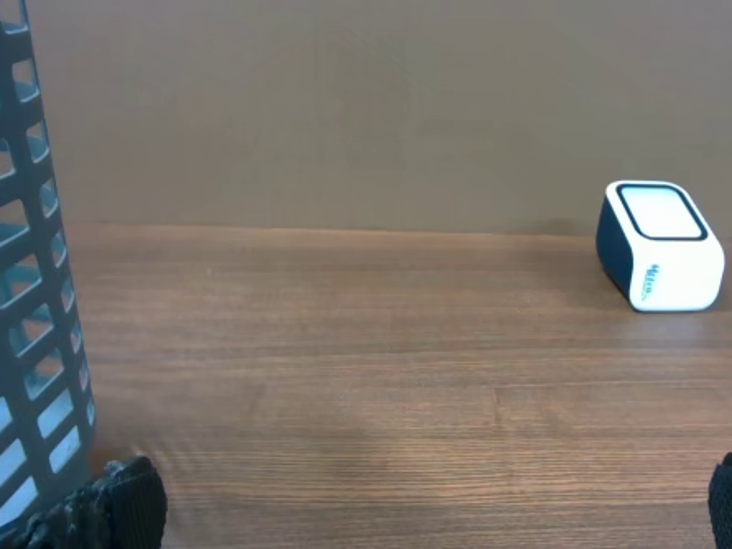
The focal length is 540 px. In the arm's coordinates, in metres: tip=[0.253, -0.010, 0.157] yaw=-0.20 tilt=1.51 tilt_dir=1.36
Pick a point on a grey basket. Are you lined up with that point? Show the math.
Grey basket: pixel (2, 388)
Going straight down, the gripper lands: below the picture
Gap right in the picture ~ -0.164 m
Gap up in the picture ~ 0.092 m
Picture right, in the arm's axes = (cos(yaw), sin(yaw)) = (cos(-0.20), sin(-0.20)) = (0.980, -0.199)
Picture up, in the arm's axes = (-sin(yaw), cos(yaw)) = (0.199, 0.980)
Move = gap right * picture right + gap up * picture up = -0.164 * (0.980, -0.199) + 0.092 * (0.199, 0.980) = (-0.142, 0.123) m
New position = tip + move = (0.253, -0.010) + (-0.142, 0.123) = (0.111, 0.113) m
Distance to move = sqrt((-0.142)**2 + 0.123**2) = 0.188 m
Lined up (within 0.02 m)? 0.188 >= 0.02, so no
